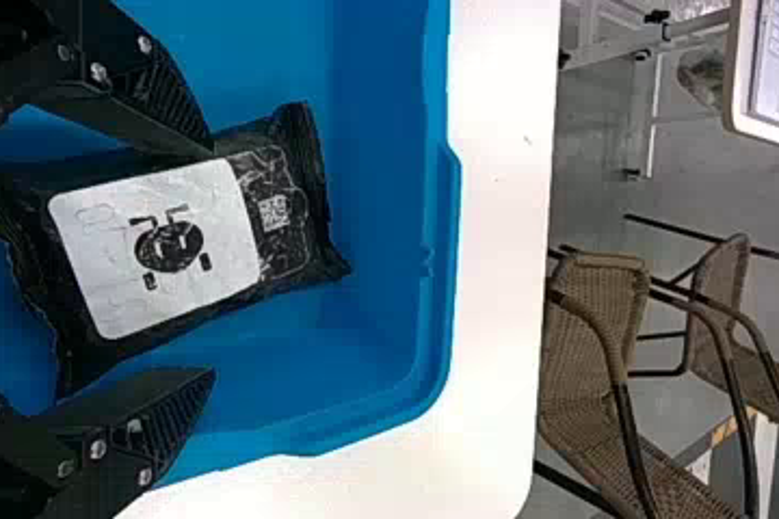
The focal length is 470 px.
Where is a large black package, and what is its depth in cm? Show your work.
Location: (156, 241)
Endpoints: (17, 284), (322, 161)
Span in the image = √((322 - 17)² + (284 - 161)²) = 329 px
Real span ≈ 12.7 cm
Depth = focal length · real span / span in the image = 470 · 12.7 / 329 = 18.1 cm
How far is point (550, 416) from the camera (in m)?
1.07
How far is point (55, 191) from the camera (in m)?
0.15
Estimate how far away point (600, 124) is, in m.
1.76
